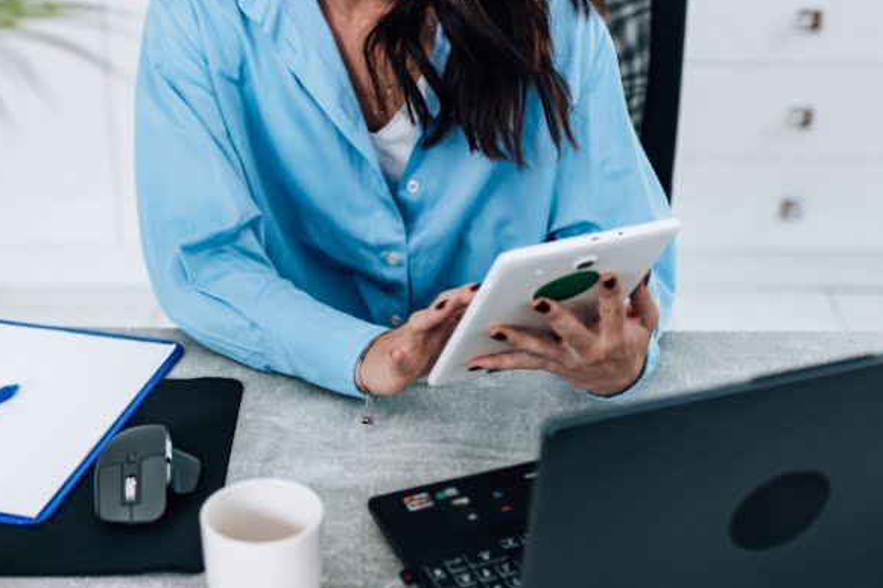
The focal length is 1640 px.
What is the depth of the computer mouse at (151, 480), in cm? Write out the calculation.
Edges: (92, 474), (200, 474)
Physical size ~ 8.2 cm
Size in the image = 200 - 92 = 108 px
Depth = focal length * physical size / size in the image = 1640 * 8.2 / 108 = 124.5 cm
